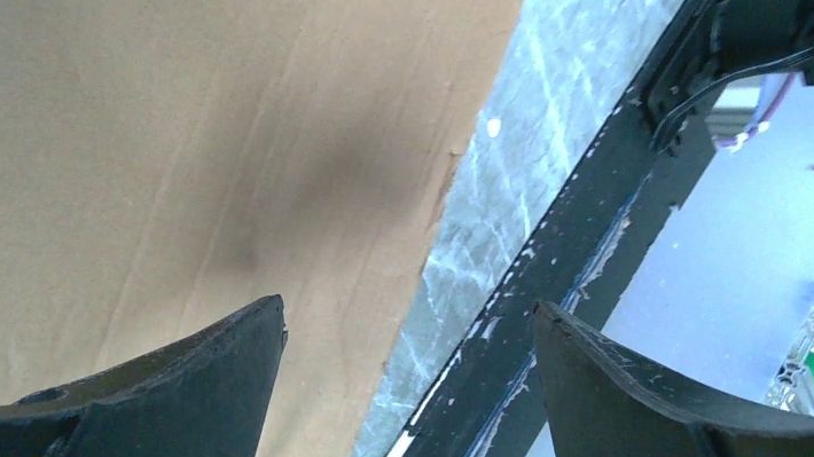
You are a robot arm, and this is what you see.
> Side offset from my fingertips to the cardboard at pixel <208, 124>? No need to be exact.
Left by 6 centimetres.
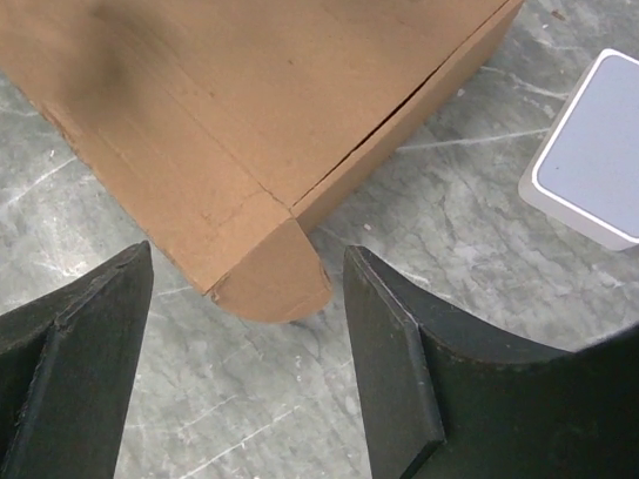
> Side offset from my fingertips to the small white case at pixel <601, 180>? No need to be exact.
Right by 19 centimetres.
